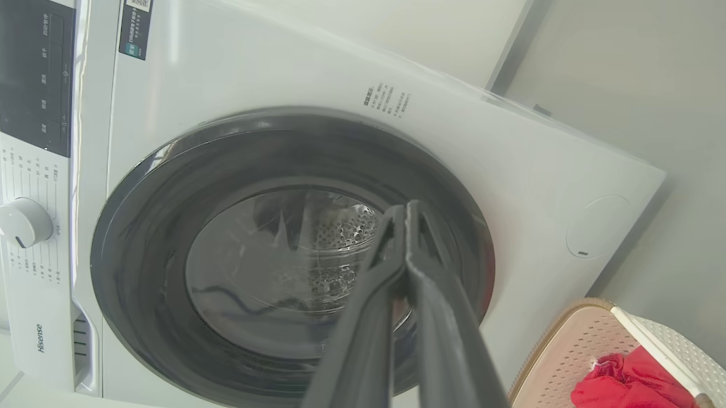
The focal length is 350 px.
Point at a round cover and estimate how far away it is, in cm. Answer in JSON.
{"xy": [597, 226], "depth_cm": 53.1}
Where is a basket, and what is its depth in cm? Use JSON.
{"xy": [572, 352], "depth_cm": 48.6}
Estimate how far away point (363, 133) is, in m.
0.34
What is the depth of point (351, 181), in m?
0.37
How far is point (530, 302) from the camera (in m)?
0.58
